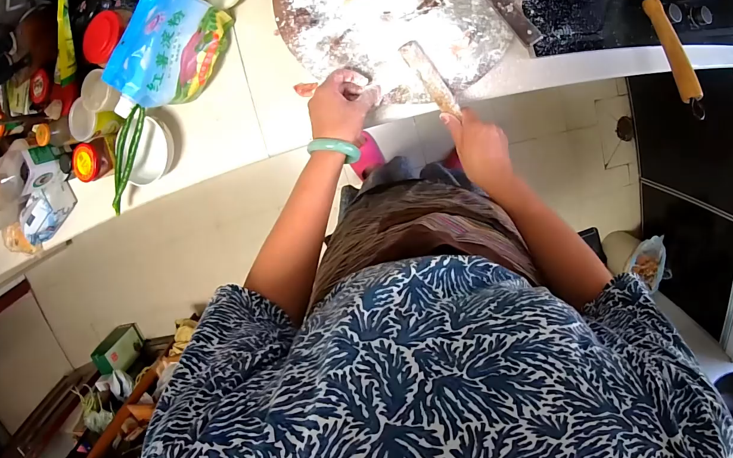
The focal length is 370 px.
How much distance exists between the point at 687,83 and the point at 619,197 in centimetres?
133.0

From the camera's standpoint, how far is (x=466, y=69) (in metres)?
0.476

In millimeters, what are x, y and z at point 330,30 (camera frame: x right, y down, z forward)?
(-55, -284, 471)

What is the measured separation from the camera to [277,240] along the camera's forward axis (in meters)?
0.398

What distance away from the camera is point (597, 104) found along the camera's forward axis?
4.176 feet

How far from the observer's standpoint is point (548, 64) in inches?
19.90

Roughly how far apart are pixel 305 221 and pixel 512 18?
0.396 metres

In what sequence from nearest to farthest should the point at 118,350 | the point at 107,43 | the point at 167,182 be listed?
1. the point at 107,43
2. the point at 167,182
3. the point at 118,350

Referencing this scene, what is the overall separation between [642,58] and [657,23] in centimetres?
21.2

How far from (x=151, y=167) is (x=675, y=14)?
101.6 centimetres

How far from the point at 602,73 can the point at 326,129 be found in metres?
0.481

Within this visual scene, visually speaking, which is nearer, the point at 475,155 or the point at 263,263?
the point at 263,263

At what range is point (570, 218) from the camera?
56.79 inches

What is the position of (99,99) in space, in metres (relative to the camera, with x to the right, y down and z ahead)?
(-0.412, -0.194, 0.425)

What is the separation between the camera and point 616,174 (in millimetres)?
1361

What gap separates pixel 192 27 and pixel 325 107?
0.265 m

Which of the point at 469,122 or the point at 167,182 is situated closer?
the point at 469,122

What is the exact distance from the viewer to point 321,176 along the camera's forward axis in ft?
1.357

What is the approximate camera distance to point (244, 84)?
555 mm

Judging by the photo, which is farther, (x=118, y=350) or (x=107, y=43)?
(x=118, y=350)

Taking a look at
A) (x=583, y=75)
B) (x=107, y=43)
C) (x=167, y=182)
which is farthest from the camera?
(x=167, y=182)

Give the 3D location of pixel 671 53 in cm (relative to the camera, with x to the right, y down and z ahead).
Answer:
(37.5, -22.0, 29.7)

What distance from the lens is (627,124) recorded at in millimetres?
1282
